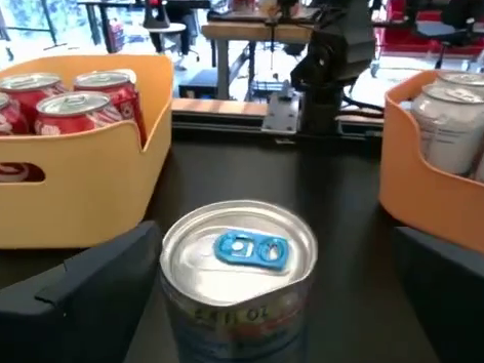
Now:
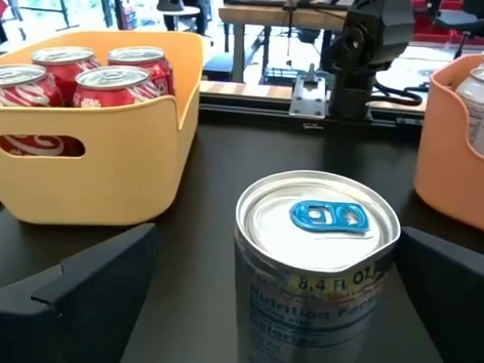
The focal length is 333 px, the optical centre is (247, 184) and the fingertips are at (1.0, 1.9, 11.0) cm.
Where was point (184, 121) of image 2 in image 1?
[149, 143]
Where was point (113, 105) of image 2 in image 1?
[72, 131]
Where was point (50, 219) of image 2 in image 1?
[18, 244]
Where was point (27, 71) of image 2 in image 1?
out of view
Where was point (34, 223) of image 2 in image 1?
[1, 248]
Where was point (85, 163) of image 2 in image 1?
[47, 188]
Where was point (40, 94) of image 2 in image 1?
[2, 122]
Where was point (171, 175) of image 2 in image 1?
[138, 196]
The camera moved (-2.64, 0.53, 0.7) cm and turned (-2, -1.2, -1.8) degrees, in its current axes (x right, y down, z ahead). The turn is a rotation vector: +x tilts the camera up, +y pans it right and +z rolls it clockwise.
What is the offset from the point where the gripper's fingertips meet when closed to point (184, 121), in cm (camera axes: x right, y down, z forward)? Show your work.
Same point in image 1: (149, 143)
Lens distortion: small
Corrected for the turn = (149, 143) rotated by (2, 1.2, 1.8) degrees = (158, 128)
Parallax in x = 158 − 184 = -26 px
Pixels from centre = 158 − 247 = -89 px
Depth = (focal length × move right − pixels from centre × move ahead) / parallax = (333 × (-2.64) − (-89) × 0.7) / (-26) = (-879.12 − (-62.3)) / (-26) = -816.82 / (-26) = 31.4 cm
Right of the camera = (x − centre x) × depth / focal length = (184 − 247) × 31.4 / 333 = -5.9 cm
Down from the camera = (y − centre y) × depth / focal length = (121 − 184) × 31.4 / 333 = -5.9 cm
Offset = (right, down, depth) − fingertips = (-5.9, -5.9, 31.4) − (1.0, 1.9, 11.0) = (-6.9, -7.8, 20.4) cm
Would closing now pinch that exact spot? no
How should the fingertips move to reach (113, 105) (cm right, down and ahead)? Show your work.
Same point in image 1: (72, 131)
Lens distortion: small
Corrected for the turn = (72, 131) rotated by (2, 1.2, 1.8) degrees = (82, 114)
Parallax in x = 82 − 113 = -31 px
Pixels from centre = 82 − 247 = -165 px
Depth = (focal length × move right − pixels from centre × move ahead) / parallax = (333 × (-2.64) − (-165) × 0.7) / (-31) = (-879.12 − (-115.5)) / (-31) = -763.62 / (-31) = 24.6 cm
Right of the camera = (x − centre x) × depth / focal length = (113 − 247) × 24.6 / 333 = -9.9 cm
Down from the camera = (y − centre y) × depth / focal length = (105 − 184) × 24.6 / 333 = -5.8 cm
Offset = (right, down, depth) − fingertips = (-9.9, -5.8, 24.6) − (1.0, 1.9, 11.0) = (-10.9, -7.7, 13.6) cm
Would closing now pinch that exact spot? no
